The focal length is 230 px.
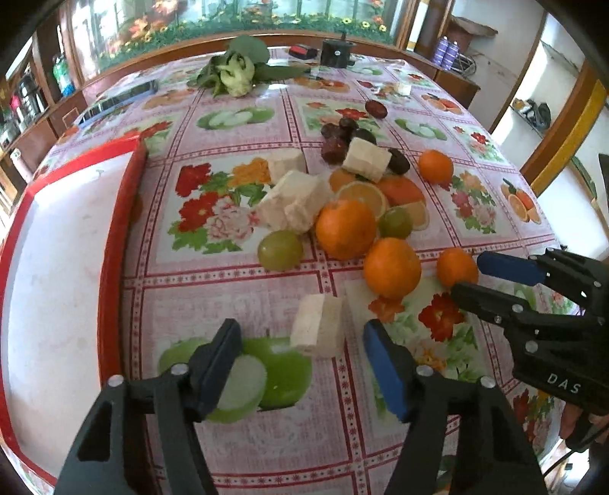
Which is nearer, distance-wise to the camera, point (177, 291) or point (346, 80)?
point (177, 291)

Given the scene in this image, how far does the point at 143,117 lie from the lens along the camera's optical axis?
0.729 ft

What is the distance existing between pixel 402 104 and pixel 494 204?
0.698ft

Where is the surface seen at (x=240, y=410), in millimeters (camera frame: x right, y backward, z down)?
(-32, -101, 77)

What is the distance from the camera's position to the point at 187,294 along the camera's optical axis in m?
0.127

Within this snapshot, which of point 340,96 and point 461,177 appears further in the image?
point 340,96

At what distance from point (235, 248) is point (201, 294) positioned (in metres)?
0.036

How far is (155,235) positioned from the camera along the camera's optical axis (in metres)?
0.142

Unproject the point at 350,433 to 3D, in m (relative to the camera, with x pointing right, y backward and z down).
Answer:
(0.026, -0.099, 0.092)

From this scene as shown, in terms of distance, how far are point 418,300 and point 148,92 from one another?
0.478m

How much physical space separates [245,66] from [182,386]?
356 mm

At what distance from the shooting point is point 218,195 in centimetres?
16.3

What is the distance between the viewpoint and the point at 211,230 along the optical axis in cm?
14.8

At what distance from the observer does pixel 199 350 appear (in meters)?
0.085

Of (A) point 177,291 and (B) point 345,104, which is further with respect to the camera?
(B) point 345,104

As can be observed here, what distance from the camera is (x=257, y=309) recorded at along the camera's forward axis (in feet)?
0.420

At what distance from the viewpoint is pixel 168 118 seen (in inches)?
8.52
